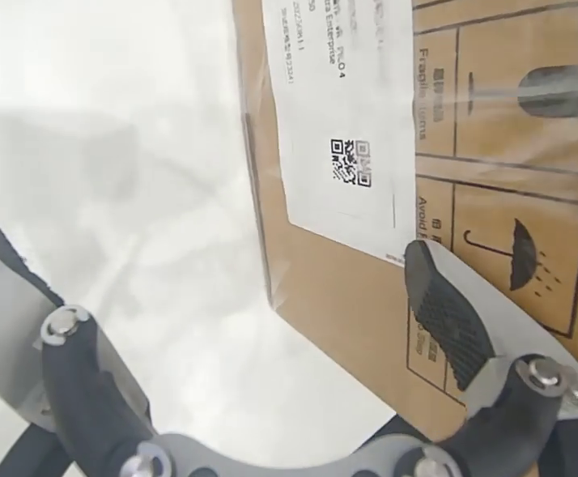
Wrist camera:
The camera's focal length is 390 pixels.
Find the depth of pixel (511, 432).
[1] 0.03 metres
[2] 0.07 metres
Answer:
[2] 0.07 metres
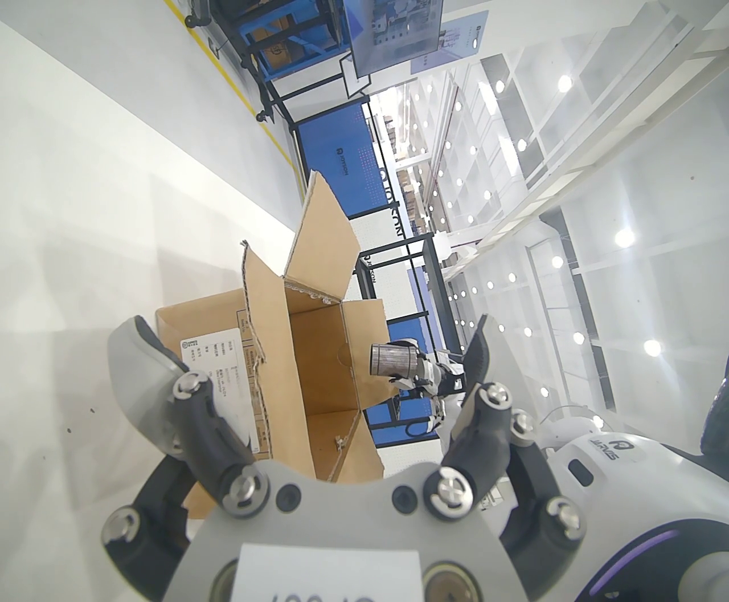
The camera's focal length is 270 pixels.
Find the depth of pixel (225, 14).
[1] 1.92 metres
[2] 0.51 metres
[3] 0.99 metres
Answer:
[1] 1.92 metres
